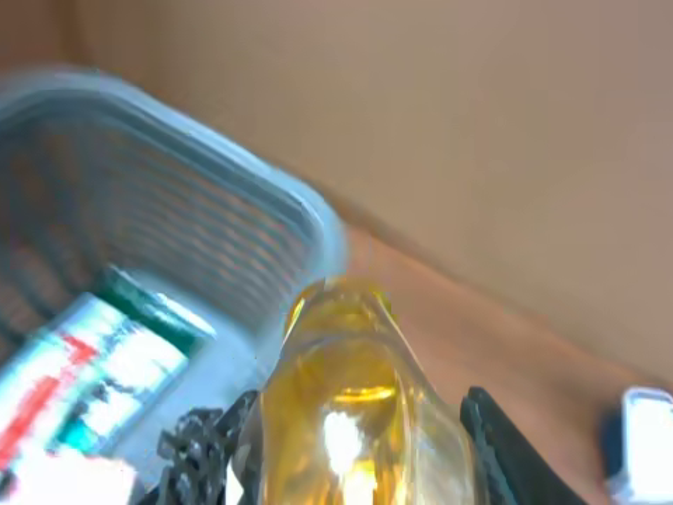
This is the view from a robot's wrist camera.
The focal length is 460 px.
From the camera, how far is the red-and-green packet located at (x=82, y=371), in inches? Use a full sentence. Measured from the camera, the red-and-green packet located at (x=82, y=371) is 18.4 inches away.
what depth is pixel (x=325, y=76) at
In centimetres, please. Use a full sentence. Relative to the camera, pixel (x=325, y=76) sits at a depth of 55.8 centimetres.
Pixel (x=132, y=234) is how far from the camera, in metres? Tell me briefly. From the lens, pixel (x=132, y=234) is about 0.517 metres away.
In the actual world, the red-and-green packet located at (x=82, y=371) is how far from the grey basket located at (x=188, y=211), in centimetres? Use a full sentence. The Euclidean distance from the red-and-green packet located at (x=82, y=371) to the grey basket located at (x=188, y=211) measures 19.6 centimetres.
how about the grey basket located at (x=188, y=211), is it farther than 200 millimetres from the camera yes
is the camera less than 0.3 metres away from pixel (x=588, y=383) no
